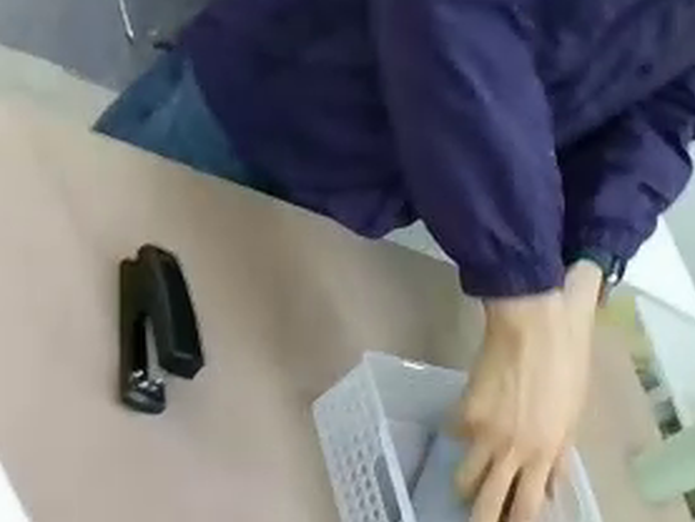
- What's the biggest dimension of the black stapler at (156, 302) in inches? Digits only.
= 4.5
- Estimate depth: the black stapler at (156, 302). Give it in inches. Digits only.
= 23.0
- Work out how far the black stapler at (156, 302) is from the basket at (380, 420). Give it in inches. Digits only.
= 7.2
